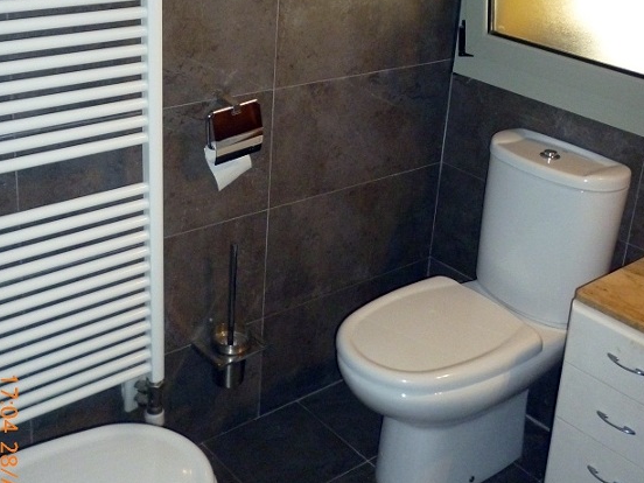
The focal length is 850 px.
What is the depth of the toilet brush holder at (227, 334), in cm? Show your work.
Endpoints: (236, 244), (226, 389)
Physical size ~ 34.6 cm
Size in pixels = sqrt((236 - 226)**2 + (389 - 244)**2) = 145 px
Distance = focal length * physical size / size in pixels = 850 * 34.6 / 145 = 202.8 cm
